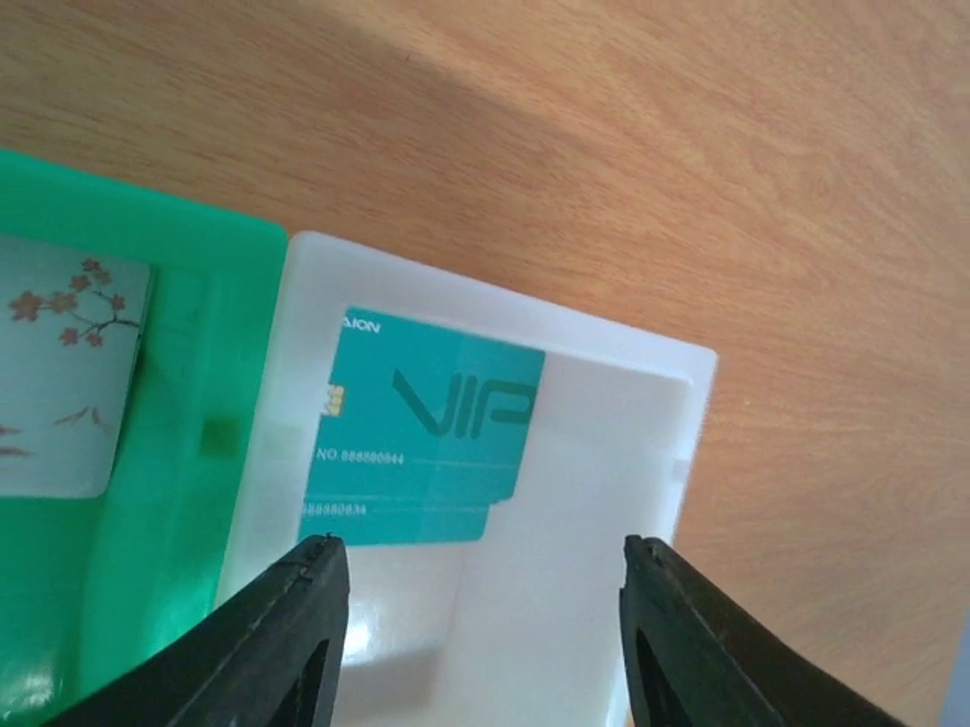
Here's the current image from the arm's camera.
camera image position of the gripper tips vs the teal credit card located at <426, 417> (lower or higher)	Lower
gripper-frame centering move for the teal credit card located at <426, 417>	Left by 18 millimetres; down by 23 millimetres
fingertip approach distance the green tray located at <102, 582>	35 millimetres
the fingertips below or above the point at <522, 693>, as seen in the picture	Above
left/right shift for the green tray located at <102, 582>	Left by 95 millimetres
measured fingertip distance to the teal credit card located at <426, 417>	89 millimetres
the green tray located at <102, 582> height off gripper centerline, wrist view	Down by 42 millimetres
